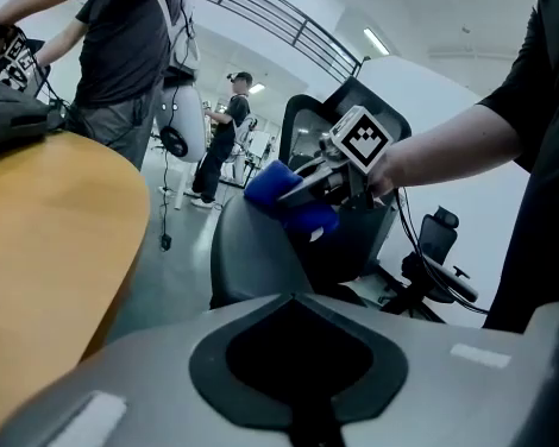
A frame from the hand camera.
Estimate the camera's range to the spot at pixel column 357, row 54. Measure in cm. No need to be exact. approx. 286 centimetres
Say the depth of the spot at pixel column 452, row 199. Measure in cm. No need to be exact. approx. 145 centimetres
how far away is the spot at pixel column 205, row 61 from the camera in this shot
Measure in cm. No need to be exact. approx. 278 centimetres
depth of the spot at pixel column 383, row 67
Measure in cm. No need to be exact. approx. 228 centimetres
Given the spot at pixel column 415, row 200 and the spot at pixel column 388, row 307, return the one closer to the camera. the spot at pixel column 388, row 307
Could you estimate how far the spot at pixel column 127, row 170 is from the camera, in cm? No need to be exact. approx. 36 centimetres
